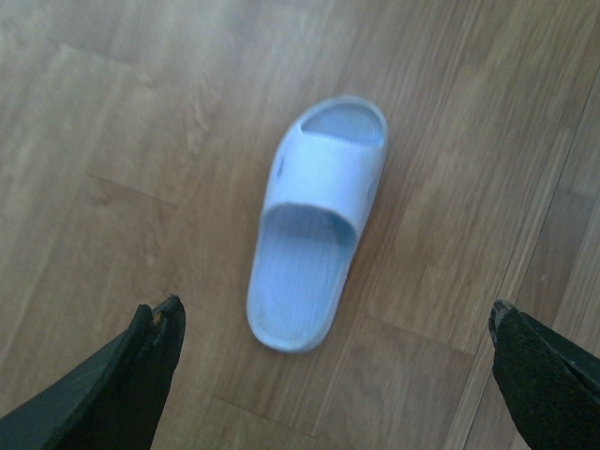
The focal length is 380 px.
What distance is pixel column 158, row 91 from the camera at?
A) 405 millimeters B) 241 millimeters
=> A
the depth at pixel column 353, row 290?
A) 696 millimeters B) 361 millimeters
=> B
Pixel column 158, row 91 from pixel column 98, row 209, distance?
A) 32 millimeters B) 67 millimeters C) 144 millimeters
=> C
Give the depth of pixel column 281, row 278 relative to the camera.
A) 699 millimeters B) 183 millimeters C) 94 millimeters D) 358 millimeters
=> D
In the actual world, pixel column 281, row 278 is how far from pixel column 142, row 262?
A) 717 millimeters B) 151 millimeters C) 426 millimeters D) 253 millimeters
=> B
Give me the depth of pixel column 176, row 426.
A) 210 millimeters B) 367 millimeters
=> B
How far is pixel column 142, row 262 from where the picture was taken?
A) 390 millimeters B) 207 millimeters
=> A
